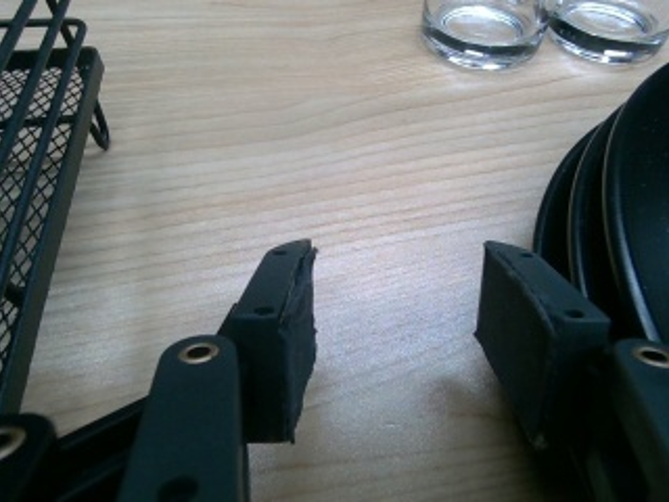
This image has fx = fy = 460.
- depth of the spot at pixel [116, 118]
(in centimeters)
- From the lens, the spot at pixel [116, 118] is about 17.9 cm away.
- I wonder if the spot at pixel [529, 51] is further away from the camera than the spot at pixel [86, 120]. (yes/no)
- Yes
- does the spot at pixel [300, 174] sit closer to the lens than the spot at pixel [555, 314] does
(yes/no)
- No
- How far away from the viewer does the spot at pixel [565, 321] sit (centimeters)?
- The distance between the lens and the spot at pixel [565, 321] is 6.6 cm.
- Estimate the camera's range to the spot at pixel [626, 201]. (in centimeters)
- The depth of the spot at pixel [626, 201] is 9.7 cm.
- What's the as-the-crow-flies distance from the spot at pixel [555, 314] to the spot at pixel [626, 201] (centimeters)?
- The 3D distance between the spot at pixel [555, 314] and the spot at pixel [626, 201] comes to 4.7 cm.
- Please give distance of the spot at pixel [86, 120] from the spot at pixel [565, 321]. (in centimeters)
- Straight-line distance, the spot at pixel [86, 120] to the spot at pixel [565, 321]: 13.2 cm.
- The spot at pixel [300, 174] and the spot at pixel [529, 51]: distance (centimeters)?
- The actual distance between the spot at pixel [300, 174] and the spot at pixel [529, 51] is close to 12.6 cm.
